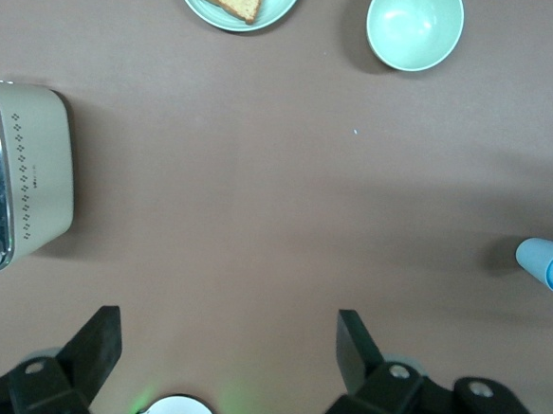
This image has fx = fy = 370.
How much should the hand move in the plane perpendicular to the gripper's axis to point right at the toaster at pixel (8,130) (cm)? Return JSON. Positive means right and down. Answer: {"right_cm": -29.3, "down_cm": -11.1}
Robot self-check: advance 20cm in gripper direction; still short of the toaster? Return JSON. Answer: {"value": true}
